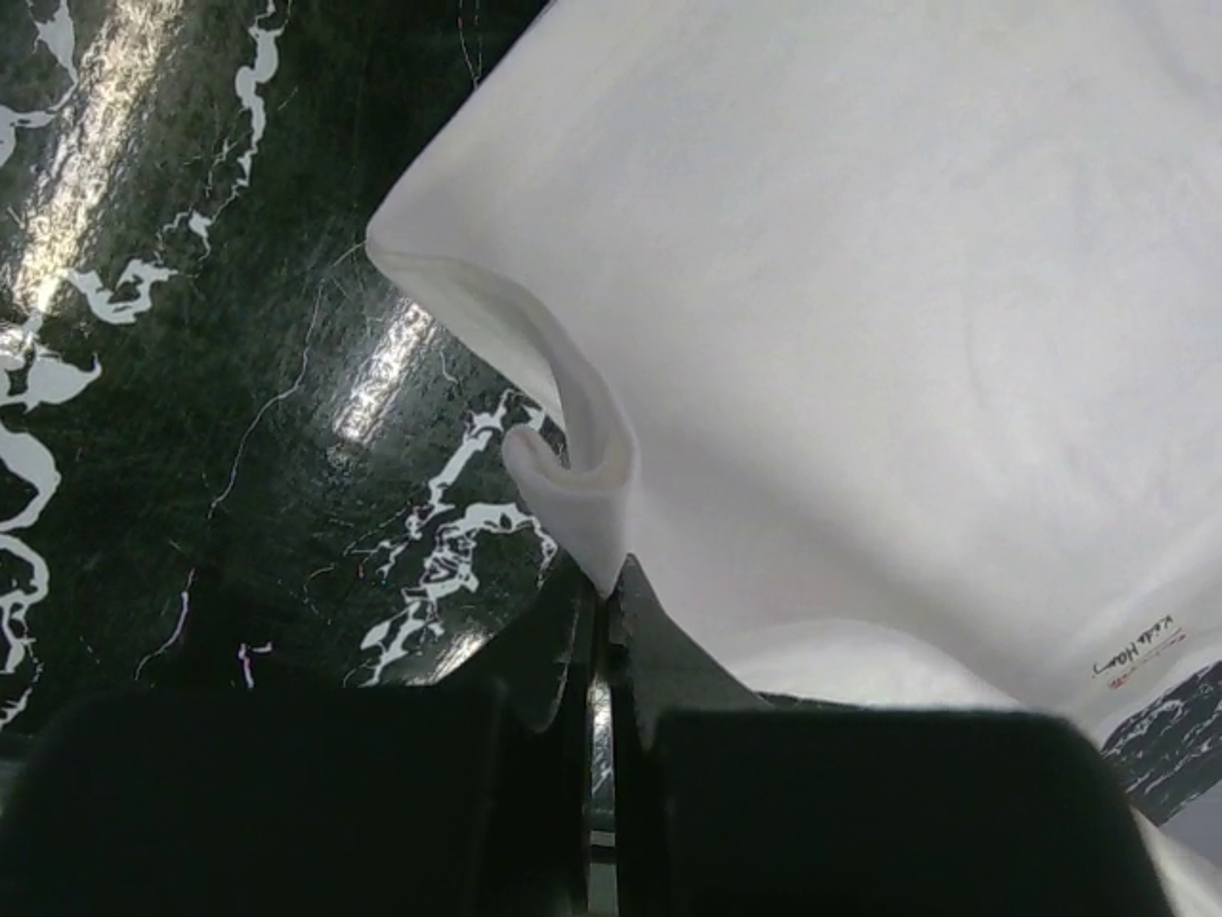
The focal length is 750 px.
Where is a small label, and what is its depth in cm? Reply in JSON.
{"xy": [1165, 631], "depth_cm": 50.6}
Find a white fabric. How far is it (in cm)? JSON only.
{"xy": [881, 258], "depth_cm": 26.1}
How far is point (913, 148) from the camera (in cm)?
24.1
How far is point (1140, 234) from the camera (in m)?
0.292
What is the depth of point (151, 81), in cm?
17.0
